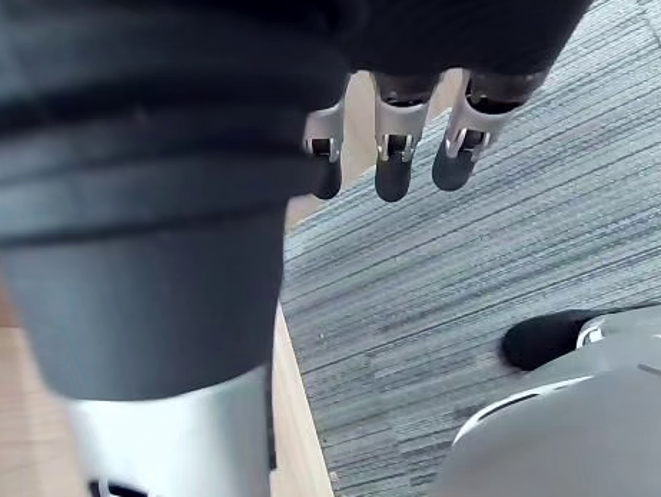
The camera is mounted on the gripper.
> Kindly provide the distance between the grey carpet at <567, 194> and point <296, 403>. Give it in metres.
0.464
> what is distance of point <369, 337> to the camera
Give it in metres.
0.616
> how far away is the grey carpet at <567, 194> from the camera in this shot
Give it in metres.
0.552
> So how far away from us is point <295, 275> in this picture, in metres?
0.684
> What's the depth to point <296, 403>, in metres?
0.620
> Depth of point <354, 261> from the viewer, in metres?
0.648
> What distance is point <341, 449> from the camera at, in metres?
0.600
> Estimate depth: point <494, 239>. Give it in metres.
0.576
